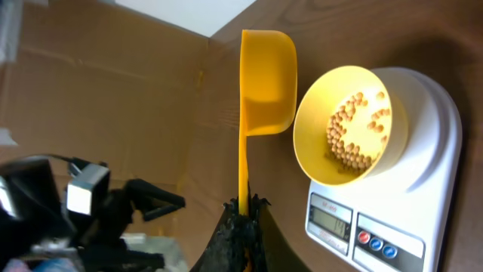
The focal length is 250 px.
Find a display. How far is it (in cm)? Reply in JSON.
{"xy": [324, 219], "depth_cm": 31.1}
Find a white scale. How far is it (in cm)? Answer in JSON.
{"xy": [376, 219], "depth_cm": 25.0}
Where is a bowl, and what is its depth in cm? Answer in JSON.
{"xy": [348, 80], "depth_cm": 24.9}
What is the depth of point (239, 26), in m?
0.720
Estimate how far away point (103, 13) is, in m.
0.826
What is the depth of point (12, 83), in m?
0.748
